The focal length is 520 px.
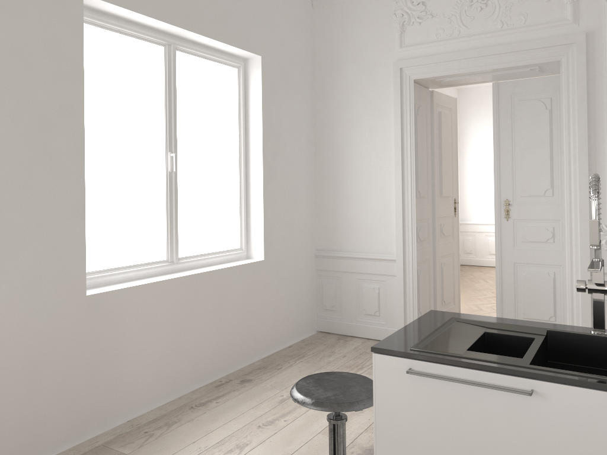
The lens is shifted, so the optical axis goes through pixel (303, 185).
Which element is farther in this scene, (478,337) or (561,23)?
(561,23)

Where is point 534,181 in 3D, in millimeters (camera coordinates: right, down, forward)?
(2082, -36, 4725)

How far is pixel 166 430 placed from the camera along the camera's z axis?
3.12 m

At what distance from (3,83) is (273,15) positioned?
261cm

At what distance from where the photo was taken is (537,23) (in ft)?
13.8

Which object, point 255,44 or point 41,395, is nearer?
point 41,395

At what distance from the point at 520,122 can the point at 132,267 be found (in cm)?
357

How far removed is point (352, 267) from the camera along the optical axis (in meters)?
5.05

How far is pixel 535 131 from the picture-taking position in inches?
186

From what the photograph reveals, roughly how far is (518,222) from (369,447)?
108 inches

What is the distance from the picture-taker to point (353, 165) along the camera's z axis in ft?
16.7

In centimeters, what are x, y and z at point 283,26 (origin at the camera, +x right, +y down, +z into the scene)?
(-18, -147, 486)

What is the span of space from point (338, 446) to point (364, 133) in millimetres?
3257

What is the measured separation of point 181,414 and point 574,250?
3.11 metres

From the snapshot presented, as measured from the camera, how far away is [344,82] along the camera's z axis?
202 inches

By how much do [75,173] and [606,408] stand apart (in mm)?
2747

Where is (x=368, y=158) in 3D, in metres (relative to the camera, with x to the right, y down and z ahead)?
(0.62, -0.26, 4.99)

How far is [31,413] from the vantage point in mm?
2768

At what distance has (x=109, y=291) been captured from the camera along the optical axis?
10.5 ft

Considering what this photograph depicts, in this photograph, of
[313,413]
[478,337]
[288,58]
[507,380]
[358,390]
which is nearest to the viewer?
[507,380]

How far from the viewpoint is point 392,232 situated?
4860 millimetres

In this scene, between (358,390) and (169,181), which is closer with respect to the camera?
(358,390)

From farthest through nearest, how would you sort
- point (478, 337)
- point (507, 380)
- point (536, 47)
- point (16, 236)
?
1. point (536, 47)
2. point (16, 236)
3. point (478, 337)
4. point (507, 380)
